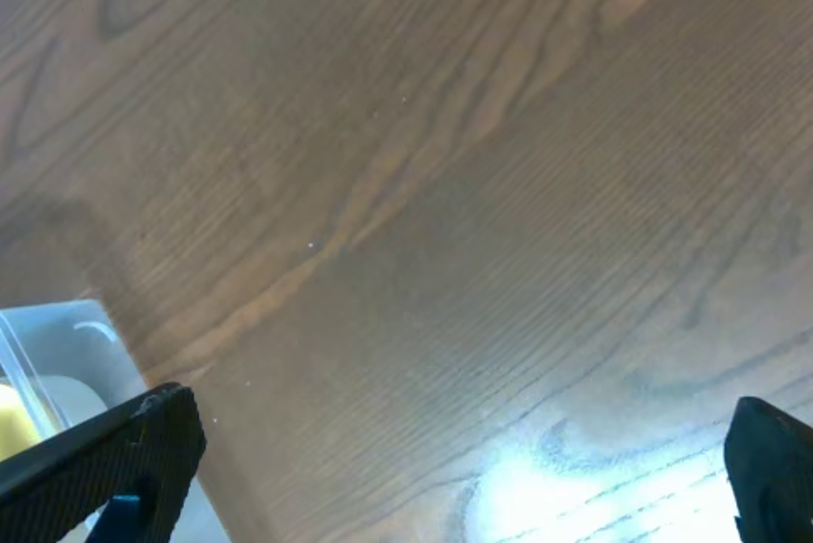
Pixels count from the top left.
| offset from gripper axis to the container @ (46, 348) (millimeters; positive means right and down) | -288, 160 |
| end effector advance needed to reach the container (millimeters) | 241 |
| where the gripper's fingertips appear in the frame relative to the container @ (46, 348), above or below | below |
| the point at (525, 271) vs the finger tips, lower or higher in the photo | higher |
